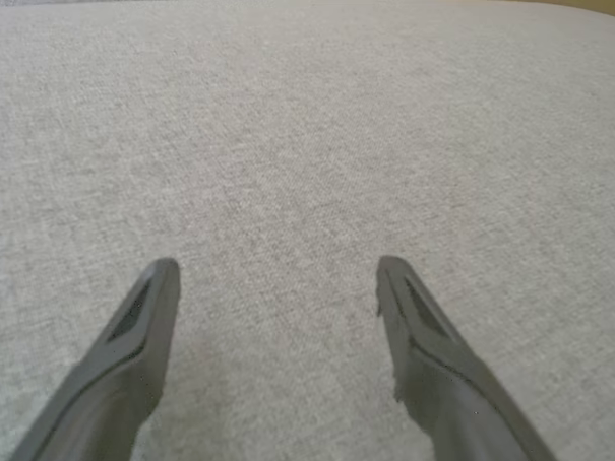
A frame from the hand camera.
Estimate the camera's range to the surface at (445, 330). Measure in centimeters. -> 8.6 cm
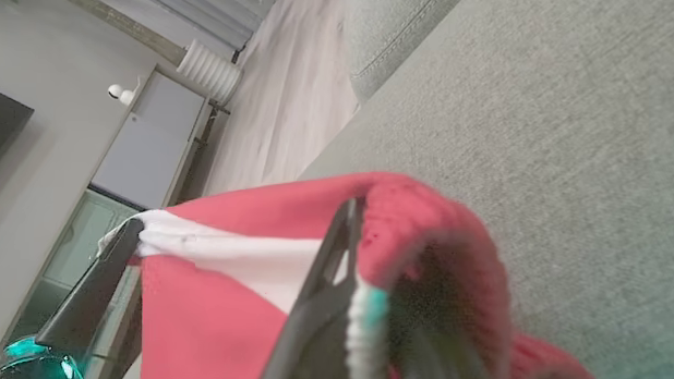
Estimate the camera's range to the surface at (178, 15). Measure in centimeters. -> 393.4 cm
